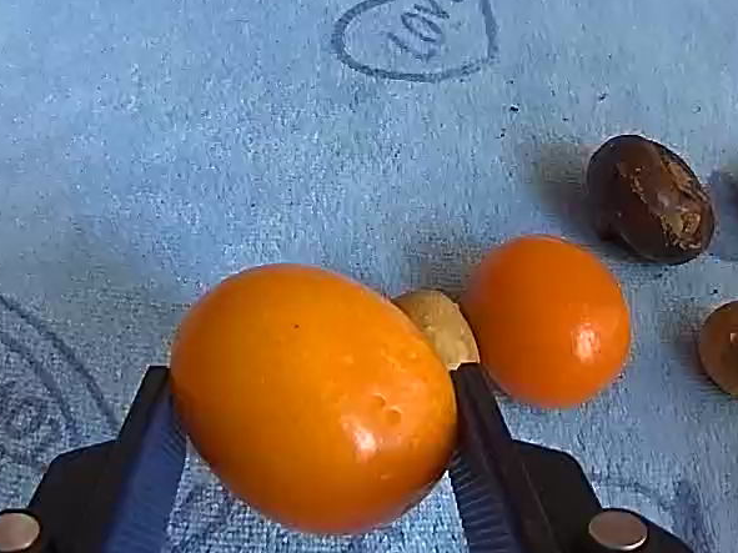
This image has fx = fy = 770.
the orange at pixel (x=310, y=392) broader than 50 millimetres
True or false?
False.

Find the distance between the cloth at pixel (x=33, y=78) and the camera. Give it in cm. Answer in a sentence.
The cloth at pixel (x=33, y=78) appears at a camera distance of 22.9 centimetres.

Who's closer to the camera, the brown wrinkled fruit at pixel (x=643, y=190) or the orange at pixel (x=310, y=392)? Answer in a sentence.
Of the brown wrinkled fruit at pixel (x=643, y=190) and the orange at pixel (x=310, y=392), nearest the camera position is the orange.

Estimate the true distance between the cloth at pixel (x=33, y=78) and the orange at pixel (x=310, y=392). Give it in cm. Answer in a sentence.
From the cloth at pixel (x=33, y=78) to the orange at pixel (x=310, y=392) it is 17.0 centimetres.

